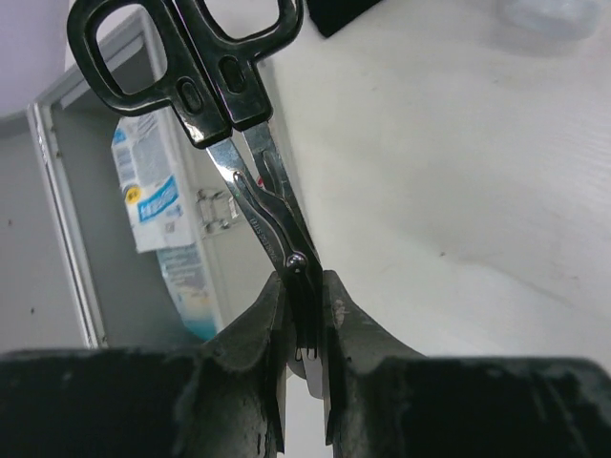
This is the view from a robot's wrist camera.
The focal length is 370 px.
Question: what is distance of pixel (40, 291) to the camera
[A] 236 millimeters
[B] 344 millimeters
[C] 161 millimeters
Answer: B

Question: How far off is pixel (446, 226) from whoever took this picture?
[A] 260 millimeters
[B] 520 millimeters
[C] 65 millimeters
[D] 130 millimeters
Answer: A

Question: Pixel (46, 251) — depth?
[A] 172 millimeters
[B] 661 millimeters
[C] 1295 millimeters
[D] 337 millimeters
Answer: D

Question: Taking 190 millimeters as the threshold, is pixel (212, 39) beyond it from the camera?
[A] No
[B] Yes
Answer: A

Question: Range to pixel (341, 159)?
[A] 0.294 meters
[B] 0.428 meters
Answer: A

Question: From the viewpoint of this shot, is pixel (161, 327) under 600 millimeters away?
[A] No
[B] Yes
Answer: B

